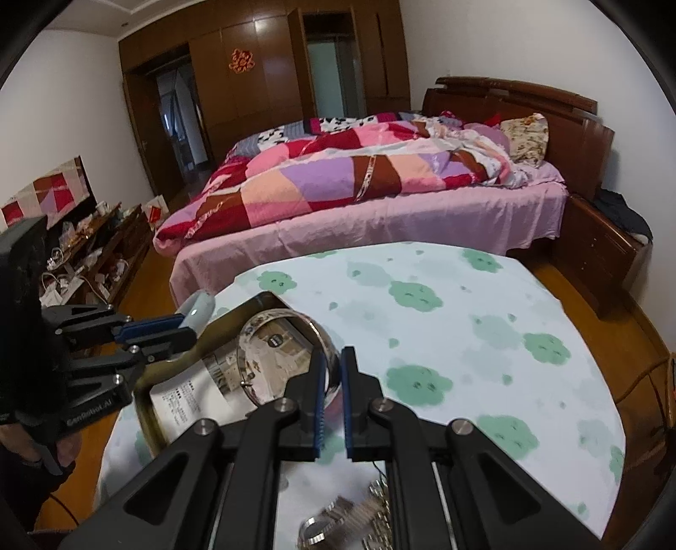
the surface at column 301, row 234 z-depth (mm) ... 828
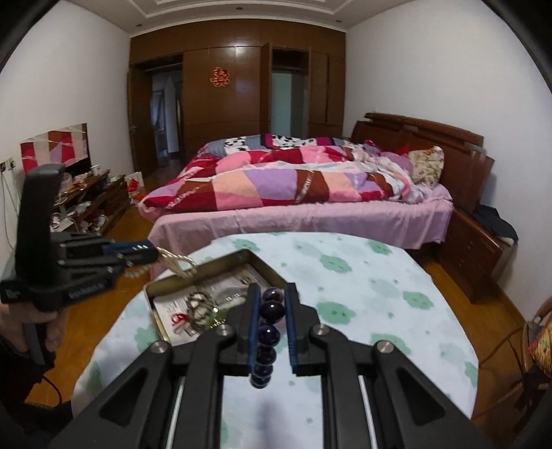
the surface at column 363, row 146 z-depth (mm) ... 2017
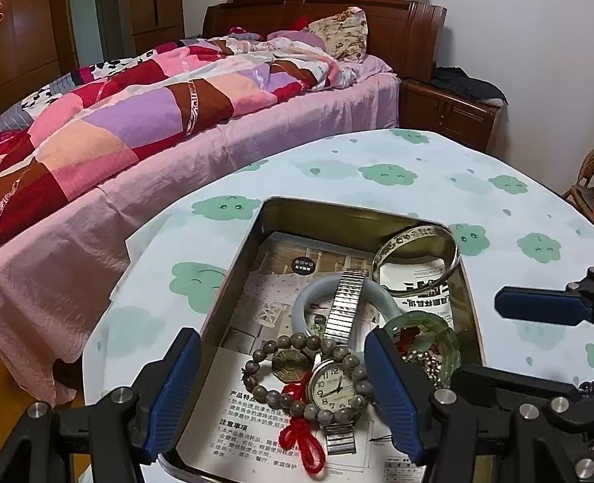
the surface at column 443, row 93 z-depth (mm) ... 1345
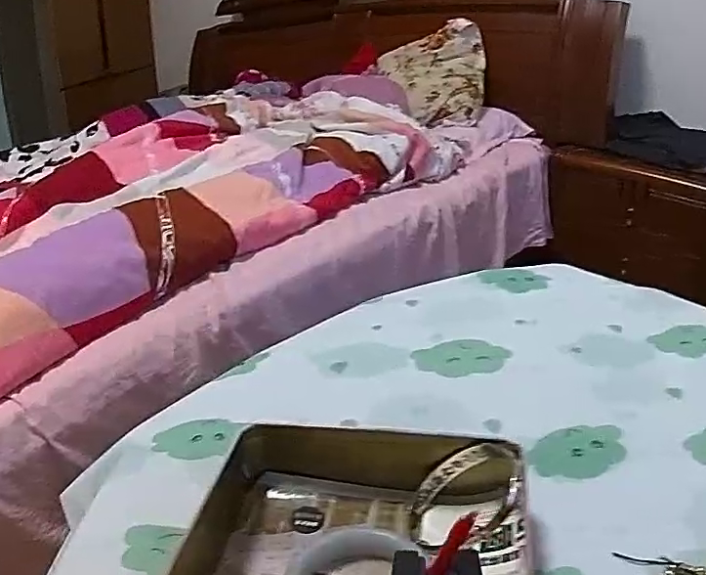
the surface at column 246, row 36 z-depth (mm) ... 2595
